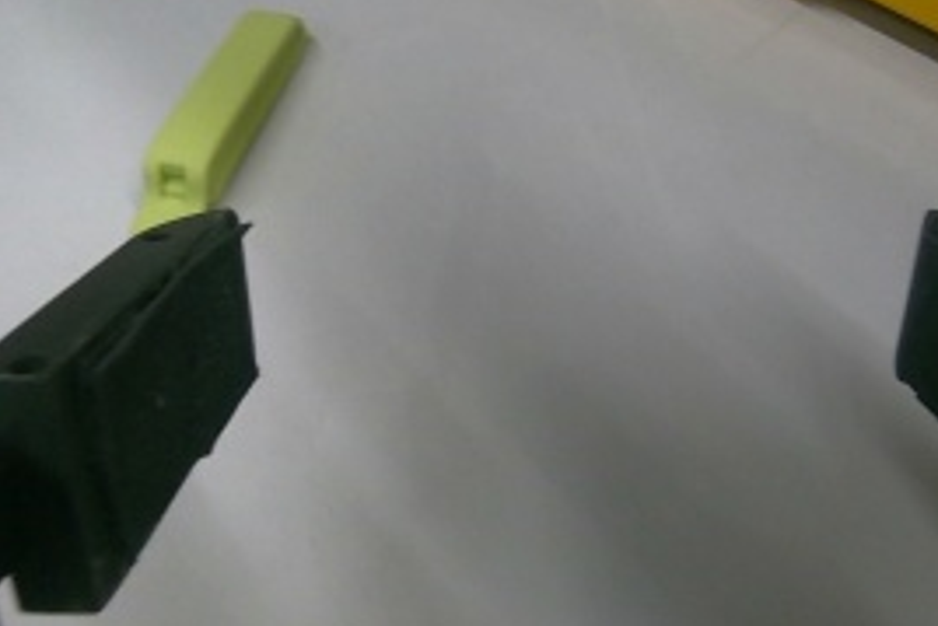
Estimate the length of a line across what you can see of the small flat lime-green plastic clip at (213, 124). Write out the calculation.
Physical span ~ 1.6 cm
Opposite edges: (180, 105), (250, 146)
Apparent span = sqrt((250 - 180)**2 + (146 - 105)**2) = 81 px
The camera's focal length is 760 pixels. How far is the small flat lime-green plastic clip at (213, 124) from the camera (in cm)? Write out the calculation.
Depth = focal length * physical span / apparent span = 760 * 1.6 / 81 = 15.0 cm
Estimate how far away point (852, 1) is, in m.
0.202
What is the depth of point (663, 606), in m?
0.111
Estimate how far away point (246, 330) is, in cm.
9.1
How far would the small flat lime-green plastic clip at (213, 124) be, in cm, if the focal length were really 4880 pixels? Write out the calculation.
Depth = focal length * physical span / apparent span = 4880 * 1.6 / 81 = 96.4 cm
